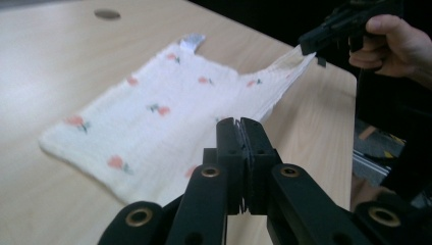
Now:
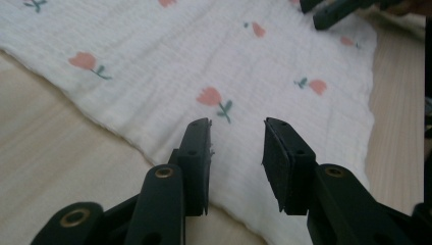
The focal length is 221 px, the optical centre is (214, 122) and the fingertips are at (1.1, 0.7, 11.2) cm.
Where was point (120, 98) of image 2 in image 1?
[140, 186]
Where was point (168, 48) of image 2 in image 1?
[167, 146]
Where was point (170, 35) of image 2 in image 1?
[167, 136]
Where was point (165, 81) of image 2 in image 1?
[166, 171]
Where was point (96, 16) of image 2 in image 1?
[120, 130]
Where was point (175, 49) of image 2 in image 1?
[171, 146]
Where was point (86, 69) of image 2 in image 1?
[117, 168]
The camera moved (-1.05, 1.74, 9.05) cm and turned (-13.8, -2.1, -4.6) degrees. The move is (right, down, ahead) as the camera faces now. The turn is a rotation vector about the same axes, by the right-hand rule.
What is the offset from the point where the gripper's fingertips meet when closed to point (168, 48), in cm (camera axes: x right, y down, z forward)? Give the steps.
Match in image 1: (167, 146)
Lens distortion: small
With the camera's turn undone = (167, 146) rotated by (13.8, 2.1, 4.6) degrees = (176, 89)
Shift in y = 89 - 48 = 41 px
Pixels from centre = 89 - 122 = -33 px
Depth = (focal length * move down - pixels from centre * move ahead) / shift = (221 * 1.74 - (-33) * 9.05) / 41 = (384.54 - (-298.65)) / 41 = 683.19 / 41 = 16.7 cm
Right of the camera = (x - centre x) * depth / focal length = (168 - 214) * 16.7 / 221 = -3.5 cm
Down from the camera = (y - centre y) * depth / focal length = (48 - 122) * 16.7 / 221 = -5.6 cm
Offset = (right, down, depth) - fingertips = (-3.5, -5.6, 16.7) - (1.1, 0.7, 11.2) = (-4.6, -6.3, 5.5) cm
Between the fingers? no
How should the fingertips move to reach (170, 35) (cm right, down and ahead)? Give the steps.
Match in image 1: (167, 136)
Lens distortion: small
With the camera's turn undone = (167, 136) rotated by (13.8, 2.1, 4.6) degrees = (176, 79)
Shift in y = 79 - 35 = 44 px
Pixels from centre = 79 - 122 = -43 px
Depth = (focal length * move down - pixels from centre * move ahead) / shift = (221 * 1.74 - (-43) * 9.05) / 44 = (384.54 - (-389.15)) / 44 = 773.69 / 44 = 17.6 cm
Right of the camera = (x - centre x) * depth / focal length = (170 - 214) * 17.6 / 221 = -3.5 cm
Down from the camera = (y - centre y) * depth / focal length = (35 - 122) * 17.6 / 221 = -6.9 cm
Offset = (right, down, depth) - fingertips = (-3.5, -6.9, 17.6) - (1.1, 0.7, 11.2) = (-4.6, -7.6, 6.4) cm
Between the fingers? no
